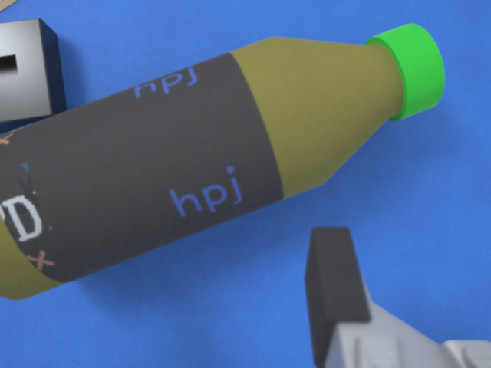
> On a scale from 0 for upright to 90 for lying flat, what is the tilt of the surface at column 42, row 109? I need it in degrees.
90
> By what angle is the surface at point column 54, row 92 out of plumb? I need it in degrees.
0
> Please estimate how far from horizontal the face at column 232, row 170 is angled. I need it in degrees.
30
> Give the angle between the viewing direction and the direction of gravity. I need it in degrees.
3
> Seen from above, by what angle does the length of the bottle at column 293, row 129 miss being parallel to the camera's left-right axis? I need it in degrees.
21
